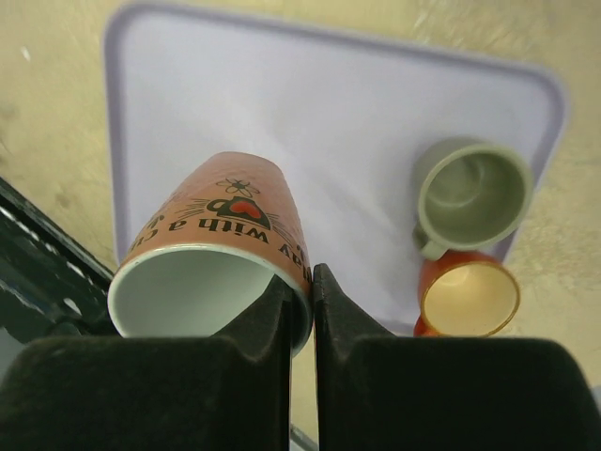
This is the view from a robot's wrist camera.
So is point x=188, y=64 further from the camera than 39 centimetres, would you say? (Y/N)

N

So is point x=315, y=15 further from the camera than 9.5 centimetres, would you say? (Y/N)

Y

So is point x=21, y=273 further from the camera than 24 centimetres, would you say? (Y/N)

Y

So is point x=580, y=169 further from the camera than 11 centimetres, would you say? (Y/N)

Y

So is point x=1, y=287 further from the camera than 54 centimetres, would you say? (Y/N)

N

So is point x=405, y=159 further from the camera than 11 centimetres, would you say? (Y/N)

Y

